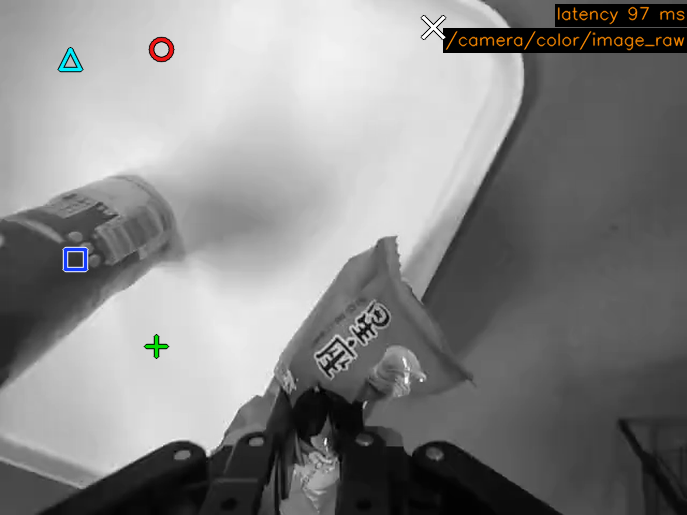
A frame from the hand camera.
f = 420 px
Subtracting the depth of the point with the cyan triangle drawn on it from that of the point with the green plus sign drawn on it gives 6 centimeters.
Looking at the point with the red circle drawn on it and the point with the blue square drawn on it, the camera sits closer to the point with the blue square drawn on it.
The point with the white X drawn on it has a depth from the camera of 17 centimeters.
